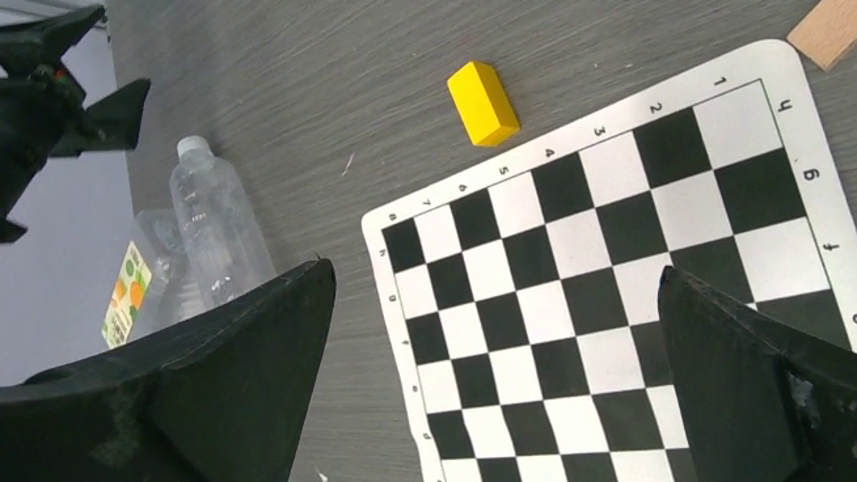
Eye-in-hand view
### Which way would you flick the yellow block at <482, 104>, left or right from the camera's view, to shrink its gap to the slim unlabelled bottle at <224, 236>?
left

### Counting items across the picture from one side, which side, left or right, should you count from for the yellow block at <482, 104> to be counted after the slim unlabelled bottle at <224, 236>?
left

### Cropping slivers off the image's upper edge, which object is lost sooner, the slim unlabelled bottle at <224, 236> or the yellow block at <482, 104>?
the yellow block

